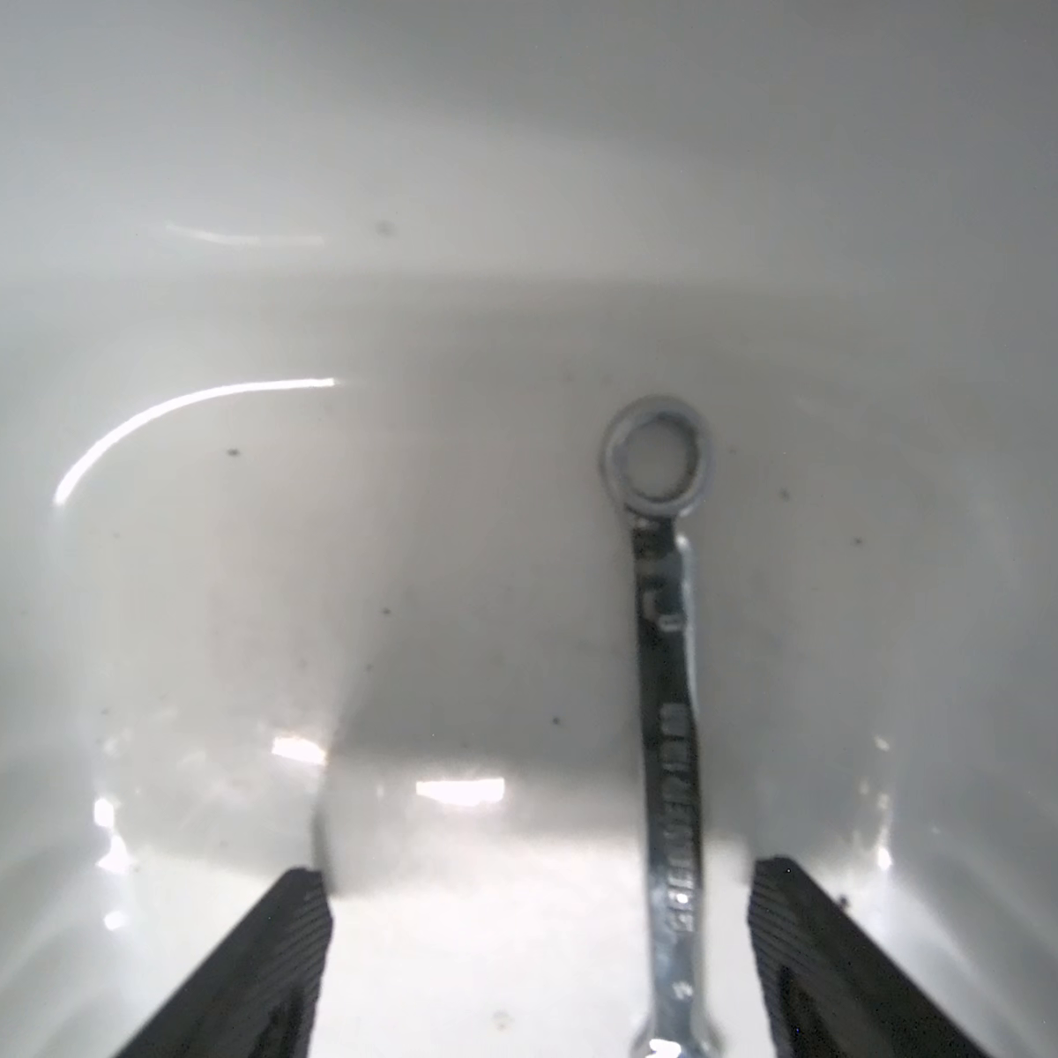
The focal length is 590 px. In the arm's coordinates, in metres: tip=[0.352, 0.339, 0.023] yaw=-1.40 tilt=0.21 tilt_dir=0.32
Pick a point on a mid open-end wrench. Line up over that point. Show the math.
Mid open-end wrench: at (676, 887)
Where the gripper would land: (524, 861)
Error right in the image: about 0.026 m
Error up in the image: about -0.004 m
Image right, in the arm's axes = (cos(yaw), sin(yaw)) = (cos(-1.40), sin(-1.40)) = (0.170, -0.985)
Image up, in the arm's axes = (-sin(yaw), cos(yaw)) = (0.985, 0.170)
Move = error right * image right + error up * image up = 0.026 * (0.170, -0.985) + (-0.004) * (0.985, 0.170) = (0.000, -0.026) m
New position = tip + move = (0.352, 0.339) + (0.000, -0.026) = (0.352, 0.313) m
Length of the move = sqrt(0.000^2 + (-0.026)^2) = 0.026 m
Lined up to begin with (within 0.02 m)? 0.026 >= 0.02, so no
